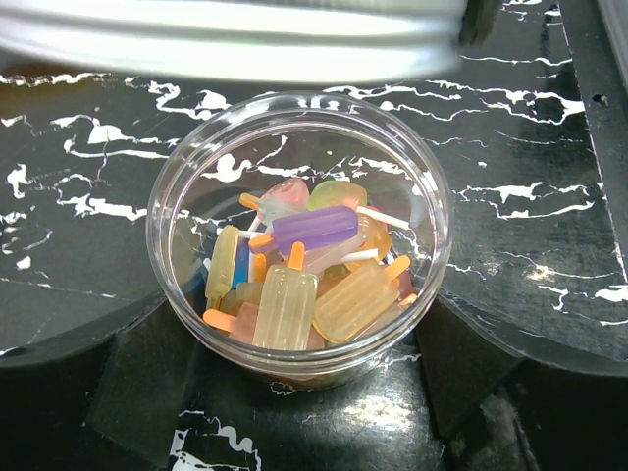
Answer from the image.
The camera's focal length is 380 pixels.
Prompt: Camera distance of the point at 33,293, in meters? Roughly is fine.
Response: 0.16 meters.

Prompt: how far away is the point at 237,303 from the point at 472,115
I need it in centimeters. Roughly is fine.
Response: The distance is about 16 centimeters.

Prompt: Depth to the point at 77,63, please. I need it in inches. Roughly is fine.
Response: Roughly 10 inches from the viewpoint.

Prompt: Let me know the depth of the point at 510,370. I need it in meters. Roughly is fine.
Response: 0.07 meters.

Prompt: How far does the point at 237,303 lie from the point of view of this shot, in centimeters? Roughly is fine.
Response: Depth: 11 centimeters.

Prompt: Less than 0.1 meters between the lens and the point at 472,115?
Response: No

